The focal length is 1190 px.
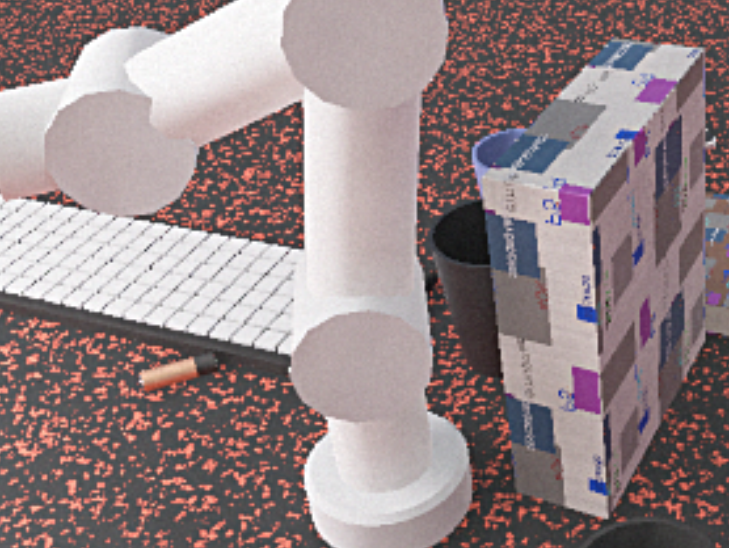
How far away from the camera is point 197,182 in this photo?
109.4 cm

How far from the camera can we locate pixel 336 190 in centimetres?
58.1

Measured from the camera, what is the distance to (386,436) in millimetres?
667

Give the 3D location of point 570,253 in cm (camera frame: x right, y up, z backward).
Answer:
(10.3, 1.0, -59.2)

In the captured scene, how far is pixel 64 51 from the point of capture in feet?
4.571

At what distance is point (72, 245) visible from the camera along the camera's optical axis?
100.2 centimetres

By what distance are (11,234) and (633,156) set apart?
1.972 ft

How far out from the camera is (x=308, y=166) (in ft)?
1.934

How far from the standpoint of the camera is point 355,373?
0.626 meters

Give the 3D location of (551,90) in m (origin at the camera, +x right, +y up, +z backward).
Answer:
(0.183, 0.179, -1.146)

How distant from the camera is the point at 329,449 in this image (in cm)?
72.7

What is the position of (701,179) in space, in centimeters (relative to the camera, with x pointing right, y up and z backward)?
(21.0, 5.8, -72.4)

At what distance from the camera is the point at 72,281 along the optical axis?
95.7 centimetres
